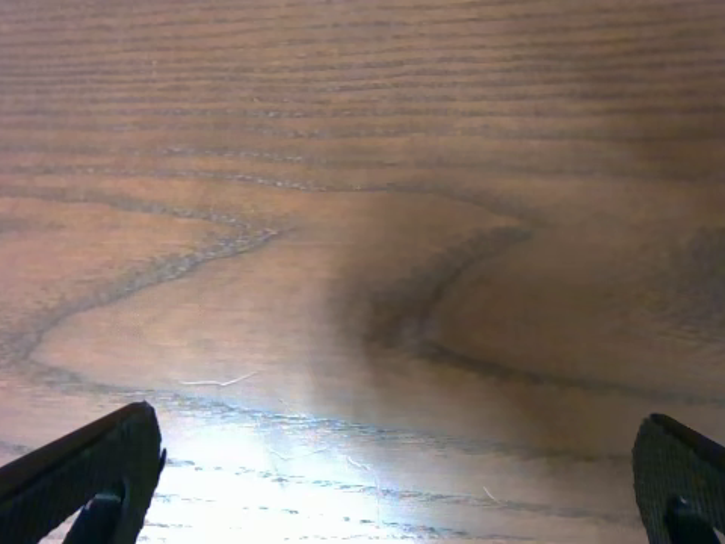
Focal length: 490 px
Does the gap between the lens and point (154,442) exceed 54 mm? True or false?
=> True.
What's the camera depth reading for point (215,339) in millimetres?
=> 172 mm.
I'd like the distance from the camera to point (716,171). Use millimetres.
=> 152 mm.
